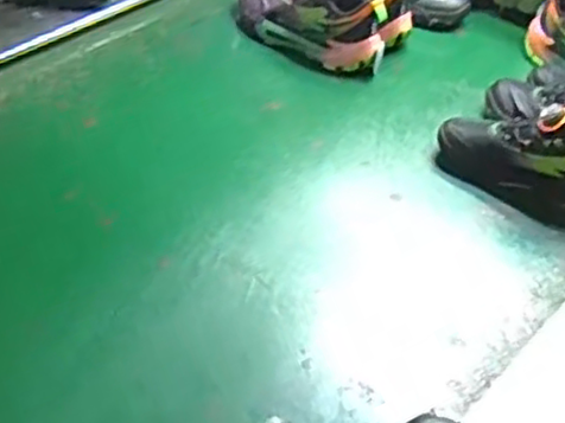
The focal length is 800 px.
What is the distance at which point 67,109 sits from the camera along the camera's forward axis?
1.12 m

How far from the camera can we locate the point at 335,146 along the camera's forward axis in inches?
45.05

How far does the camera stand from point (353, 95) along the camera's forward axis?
49.04 inches

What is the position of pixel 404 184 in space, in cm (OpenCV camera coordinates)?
(16.1, -3.6, 106.5)

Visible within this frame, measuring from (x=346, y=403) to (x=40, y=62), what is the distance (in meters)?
0.71

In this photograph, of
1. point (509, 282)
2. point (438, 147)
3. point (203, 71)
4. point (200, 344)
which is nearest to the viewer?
point (200, 344)

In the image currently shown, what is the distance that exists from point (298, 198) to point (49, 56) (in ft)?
1.50

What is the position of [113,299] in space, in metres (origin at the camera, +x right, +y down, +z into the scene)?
(-0.193, 0.100, 0.914)

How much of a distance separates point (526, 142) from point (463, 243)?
0.16 m

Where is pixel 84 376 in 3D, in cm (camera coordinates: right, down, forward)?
(-20.6, 17.2, 83.3)

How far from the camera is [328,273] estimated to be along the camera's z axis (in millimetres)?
935

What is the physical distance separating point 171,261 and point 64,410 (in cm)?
23.1

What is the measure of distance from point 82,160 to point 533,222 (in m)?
0.59

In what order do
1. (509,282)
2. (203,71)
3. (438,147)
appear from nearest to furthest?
(509,282)
(438,147)
(203,71)

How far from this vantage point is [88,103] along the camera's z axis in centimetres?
113.5

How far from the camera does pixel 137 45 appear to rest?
1267 mm

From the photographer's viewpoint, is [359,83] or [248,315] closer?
[248,315]

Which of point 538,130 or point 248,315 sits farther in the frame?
point 538,130

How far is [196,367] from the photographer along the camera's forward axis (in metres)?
0.84

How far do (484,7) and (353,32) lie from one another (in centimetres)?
32.4

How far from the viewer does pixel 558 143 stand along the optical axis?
1.01 meters

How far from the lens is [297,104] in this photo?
1213 millimetres

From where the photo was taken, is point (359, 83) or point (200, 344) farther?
point (359, 83)
